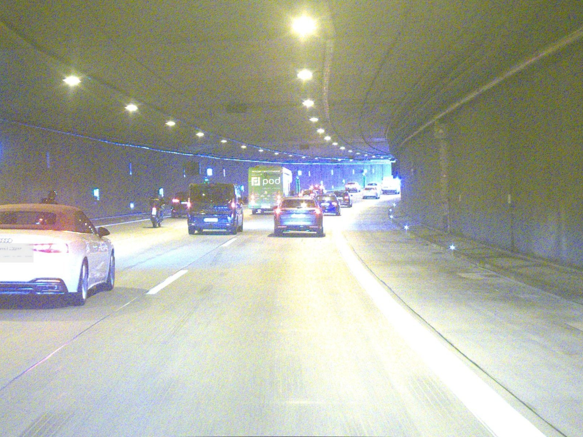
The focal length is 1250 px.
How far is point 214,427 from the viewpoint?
8309mm

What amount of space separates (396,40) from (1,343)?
1811 centimetres

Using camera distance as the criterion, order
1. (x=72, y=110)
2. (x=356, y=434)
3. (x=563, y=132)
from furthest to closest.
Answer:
(x=72, y=110), (x=563, y=132), (x=356, y=434)

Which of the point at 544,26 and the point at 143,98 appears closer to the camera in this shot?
the point at 544,26

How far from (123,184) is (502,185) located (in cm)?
3898

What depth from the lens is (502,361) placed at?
12.0m

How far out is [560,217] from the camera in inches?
969

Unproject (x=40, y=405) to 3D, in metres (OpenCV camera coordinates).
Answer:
(-1.83, 1.36, 9.08)

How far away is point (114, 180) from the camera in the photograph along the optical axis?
216 feet

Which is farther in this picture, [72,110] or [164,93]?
[72,110]

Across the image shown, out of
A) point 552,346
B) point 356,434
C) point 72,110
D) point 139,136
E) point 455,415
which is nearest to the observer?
point 356,434

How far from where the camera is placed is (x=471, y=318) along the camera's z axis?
16107mm

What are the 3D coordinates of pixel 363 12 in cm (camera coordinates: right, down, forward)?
(150, -426, 2597)

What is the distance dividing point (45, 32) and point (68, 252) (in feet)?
40.0

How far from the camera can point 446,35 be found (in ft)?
93.9

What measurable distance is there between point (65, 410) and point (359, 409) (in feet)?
6.96

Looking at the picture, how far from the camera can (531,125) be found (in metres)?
27.4

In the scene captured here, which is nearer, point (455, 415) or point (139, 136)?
point (455, 415)

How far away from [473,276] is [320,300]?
6767mm

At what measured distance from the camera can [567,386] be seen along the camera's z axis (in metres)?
10.4

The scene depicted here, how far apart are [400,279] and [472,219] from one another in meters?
15.3

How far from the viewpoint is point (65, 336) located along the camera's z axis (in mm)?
13625

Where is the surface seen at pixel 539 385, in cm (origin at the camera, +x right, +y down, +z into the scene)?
(206, 138, 1037)
